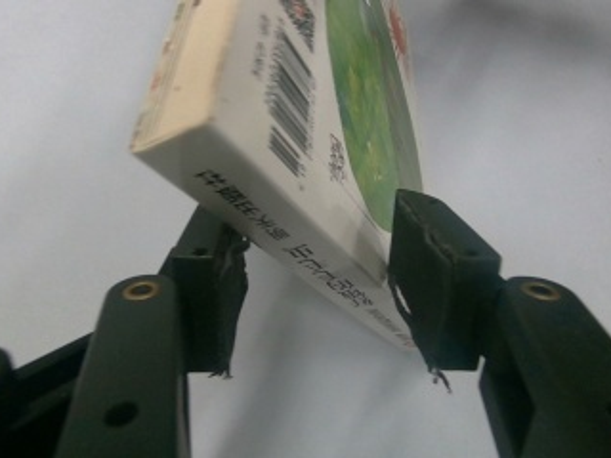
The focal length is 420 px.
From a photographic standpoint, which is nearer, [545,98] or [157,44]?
[157,44]

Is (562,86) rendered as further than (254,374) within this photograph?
Yes

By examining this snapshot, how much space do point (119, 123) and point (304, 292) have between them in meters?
0.11

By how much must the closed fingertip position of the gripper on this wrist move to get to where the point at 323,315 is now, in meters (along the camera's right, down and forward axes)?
(0.001, 0.031, 0.047)

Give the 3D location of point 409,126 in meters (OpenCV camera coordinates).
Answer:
(0.048, -0.047, 0.192)

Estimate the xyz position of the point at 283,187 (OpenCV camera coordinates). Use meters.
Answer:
(-0.004, -0.007, 0.075)

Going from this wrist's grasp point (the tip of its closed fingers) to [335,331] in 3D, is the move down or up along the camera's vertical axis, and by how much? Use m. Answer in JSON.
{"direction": "down", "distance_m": 0.037}

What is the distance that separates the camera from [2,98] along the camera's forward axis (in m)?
0.17

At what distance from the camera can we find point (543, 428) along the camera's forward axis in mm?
56

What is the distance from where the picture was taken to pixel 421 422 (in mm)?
148

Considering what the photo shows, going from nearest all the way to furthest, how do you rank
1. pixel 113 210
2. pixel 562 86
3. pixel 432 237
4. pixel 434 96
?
1. pixel 432 237
2. pixel 113 210
3. pixel 434 96
4. pixel 562 86

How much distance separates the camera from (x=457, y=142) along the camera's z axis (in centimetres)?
21.4

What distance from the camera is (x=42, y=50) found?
0.19m

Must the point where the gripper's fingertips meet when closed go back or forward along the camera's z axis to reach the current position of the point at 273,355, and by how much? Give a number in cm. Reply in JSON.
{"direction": "forward", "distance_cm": 3.7}

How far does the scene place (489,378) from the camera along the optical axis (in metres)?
0.08

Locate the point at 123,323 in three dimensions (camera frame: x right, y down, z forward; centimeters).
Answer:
(-3.0, 1.5, 6.6)

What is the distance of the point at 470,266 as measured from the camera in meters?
0.08

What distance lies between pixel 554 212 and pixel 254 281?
0.491 feet

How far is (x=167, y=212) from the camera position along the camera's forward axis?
0.17 m

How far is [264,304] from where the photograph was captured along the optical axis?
157 millimetres

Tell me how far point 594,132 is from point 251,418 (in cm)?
23.7

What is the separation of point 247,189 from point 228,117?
0.01m

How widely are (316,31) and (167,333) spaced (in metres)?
0.08

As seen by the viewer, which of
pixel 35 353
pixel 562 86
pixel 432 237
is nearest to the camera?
pixel 432 237

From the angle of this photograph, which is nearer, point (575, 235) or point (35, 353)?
point (35, 353)

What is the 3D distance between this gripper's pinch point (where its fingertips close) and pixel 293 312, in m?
0.06

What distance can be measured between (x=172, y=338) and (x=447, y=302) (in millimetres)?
50
